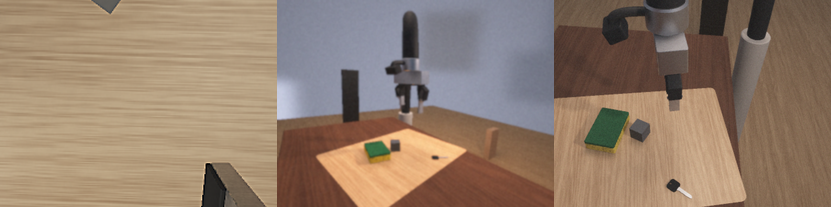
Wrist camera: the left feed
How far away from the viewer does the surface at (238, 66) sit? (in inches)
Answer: Roughly 10.5 inches.
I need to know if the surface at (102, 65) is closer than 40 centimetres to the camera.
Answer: Yes.
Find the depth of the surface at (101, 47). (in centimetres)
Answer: About 25.5 centimetres.
